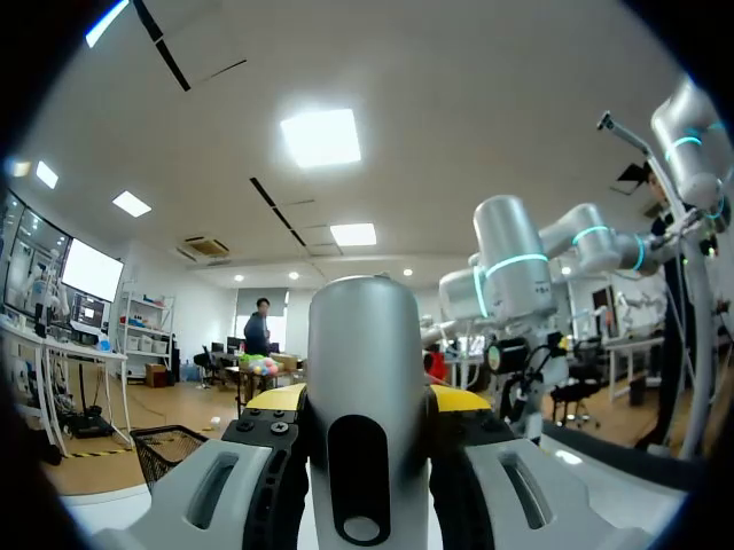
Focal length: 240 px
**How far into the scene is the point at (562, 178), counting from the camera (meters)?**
1.99

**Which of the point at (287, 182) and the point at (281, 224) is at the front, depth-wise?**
point at (287, 182)

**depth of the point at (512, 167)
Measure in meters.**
2.04

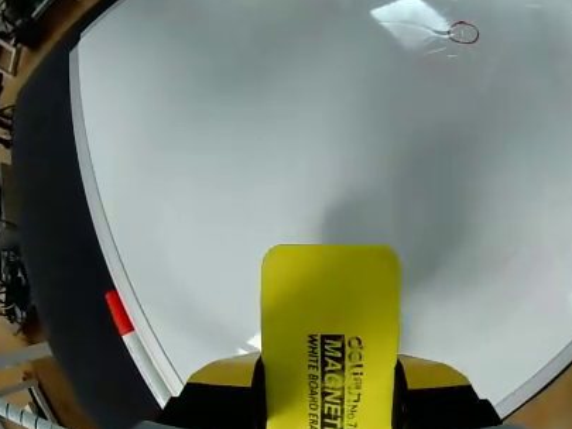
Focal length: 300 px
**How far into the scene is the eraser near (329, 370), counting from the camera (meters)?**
0.09

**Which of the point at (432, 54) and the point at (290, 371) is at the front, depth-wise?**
point at (290, 371)

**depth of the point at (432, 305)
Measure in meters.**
0.16

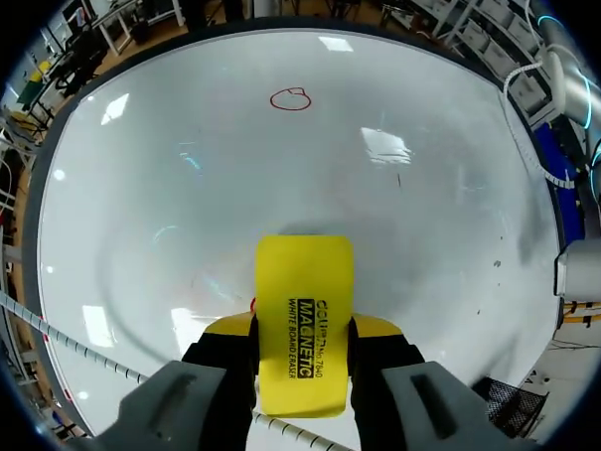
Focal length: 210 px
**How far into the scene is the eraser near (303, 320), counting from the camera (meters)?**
0.09

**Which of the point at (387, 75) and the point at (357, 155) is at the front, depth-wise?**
point at (357, 155)

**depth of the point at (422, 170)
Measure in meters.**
0.15

